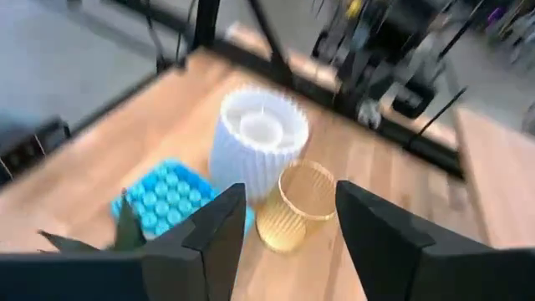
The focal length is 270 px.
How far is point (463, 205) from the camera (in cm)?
54.8
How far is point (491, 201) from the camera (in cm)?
34.8
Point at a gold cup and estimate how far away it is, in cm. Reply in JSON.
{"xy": [299, 212], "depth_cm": 30.6}
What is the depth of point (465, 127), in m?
0.468
